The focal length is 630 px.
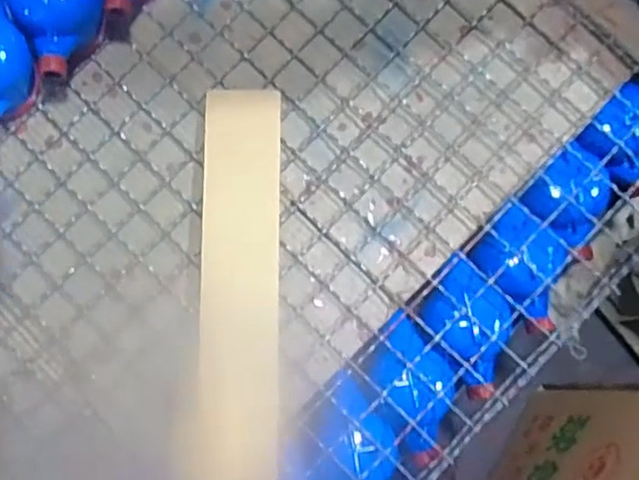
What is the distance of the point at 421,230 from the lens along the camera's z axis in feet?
1.988

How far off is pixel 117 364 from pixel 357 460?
0.767 feet

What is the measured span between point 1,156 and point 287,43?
11.64 inches

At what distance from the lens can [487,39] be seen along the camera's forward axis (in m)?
0.641

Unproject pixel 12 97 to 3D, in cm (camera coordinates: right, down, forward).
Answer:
(-27.6, -12.8, 55.0)

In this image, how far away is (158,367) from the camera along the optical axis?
558 mm

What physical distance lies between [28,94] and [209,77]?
0.561 ft

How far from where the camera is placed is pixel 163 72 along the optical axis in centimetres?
61.3

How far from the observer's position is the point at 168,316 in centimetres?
56.5

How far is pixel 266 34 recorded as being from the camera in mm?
630

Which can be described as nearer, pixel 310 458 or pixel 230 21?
pixel 310 458

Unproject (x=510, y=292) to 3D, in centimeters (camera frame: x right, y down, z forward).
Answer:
(17.2, 5.0, 60.0)

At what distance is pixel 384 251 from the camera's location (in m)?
0.600

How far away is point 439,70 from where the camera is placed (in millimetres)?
638

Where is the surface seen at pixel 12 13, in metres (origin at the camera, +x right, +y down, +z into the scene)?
(-0.265, -0.195, 0.535)

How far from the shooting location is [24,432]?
0.532 metres

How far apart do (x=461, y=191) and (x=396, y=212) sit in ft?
0.205

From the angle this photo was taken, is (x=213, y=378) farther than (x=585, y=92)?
No

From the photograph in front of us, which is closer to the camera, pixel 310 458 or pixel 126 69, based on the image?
pixel 310 458

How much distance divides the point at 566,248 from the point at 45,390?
49.8 centimetres

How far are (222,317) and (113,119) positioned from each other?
8.63 inches
